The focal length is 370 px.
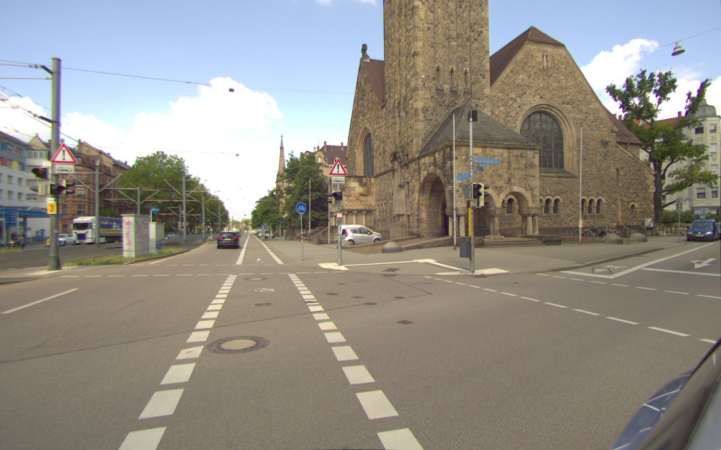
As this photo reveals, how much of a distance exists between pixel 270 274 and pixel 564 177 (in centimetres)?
3288

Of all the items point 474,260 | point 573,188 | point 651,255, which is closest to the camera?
point 474,260

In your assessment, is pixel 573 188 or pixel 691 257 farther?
pixel 573 188

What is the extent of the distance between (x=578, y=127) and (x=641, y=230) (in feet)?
39.5

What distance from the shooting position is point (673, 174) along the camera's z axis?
66125mm

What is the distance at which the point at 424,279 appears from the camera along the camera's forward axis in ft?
39.3

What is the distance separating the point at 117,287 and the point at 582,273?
562 inches

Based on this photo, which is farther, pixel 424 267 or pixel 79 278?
pixel 424 267

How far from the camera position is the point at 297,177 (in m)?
53.7

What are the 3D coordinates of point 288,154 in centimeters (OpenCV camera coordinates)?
(-1086, -1029, 6007)

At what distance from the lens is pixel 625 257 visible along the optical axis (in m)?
17.8

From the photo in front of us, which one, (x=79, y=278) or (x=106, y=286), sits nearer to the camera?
(x=106, y=286)

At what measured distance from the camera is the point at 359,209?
39.0 metres

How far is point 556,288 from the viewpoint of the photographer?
9.68 metres

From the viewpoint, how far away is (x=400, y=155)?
32.0 metres

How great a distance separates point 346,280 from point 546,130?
107 feet

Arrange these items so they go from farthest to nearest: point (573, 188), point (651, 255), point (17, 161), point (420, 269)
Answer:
point (17, 161) → point (573, 188) → point (651, 255) → point (420, 269)

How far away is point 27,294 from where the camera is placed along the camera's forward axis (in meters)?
8.64

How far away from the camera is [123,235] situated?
17918mm

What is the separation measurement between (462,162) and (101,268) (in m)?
20.5

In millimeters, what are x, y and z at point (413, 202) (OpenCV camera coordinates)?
(4748, -1439, 30574)

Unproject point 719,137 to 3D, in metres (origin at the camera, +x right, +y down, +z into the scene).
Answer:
(60.38, -13.32, 61.86)

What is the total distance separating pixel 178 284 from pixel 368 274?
6.13 m
